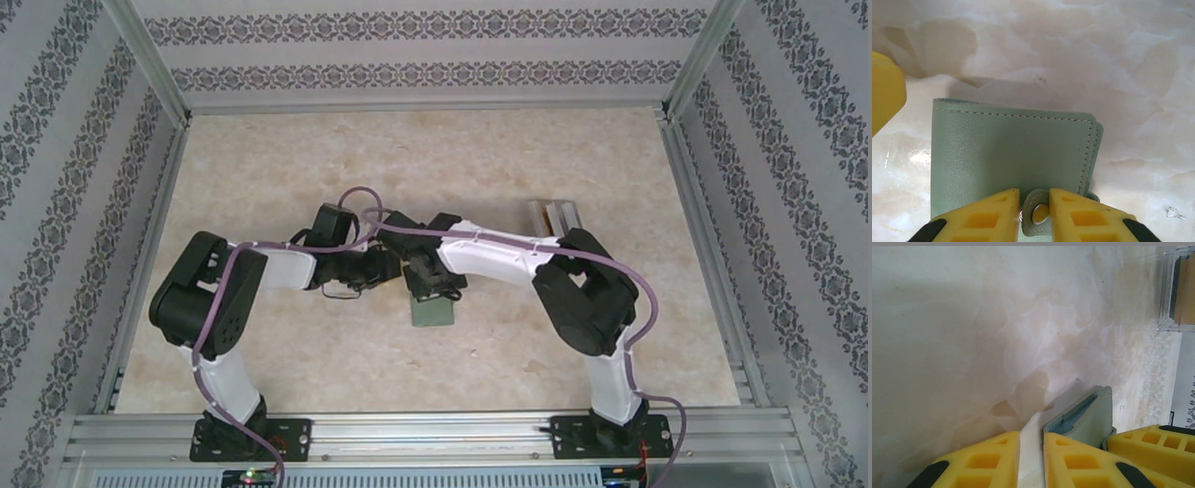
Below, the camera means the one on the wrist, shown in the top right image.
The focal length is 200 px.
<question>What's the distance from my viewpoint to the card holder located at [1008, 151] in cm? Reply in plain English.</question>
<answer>Along the camera's viewing axis, the card holder located at [1008, 151] is 8.5 centimetres out.</answer>
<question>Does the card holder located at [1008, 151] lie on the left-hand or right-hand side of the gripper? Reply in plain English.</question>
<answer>Relative to the gripper, the card holder located at [1008, 151] is on the left.</answer>
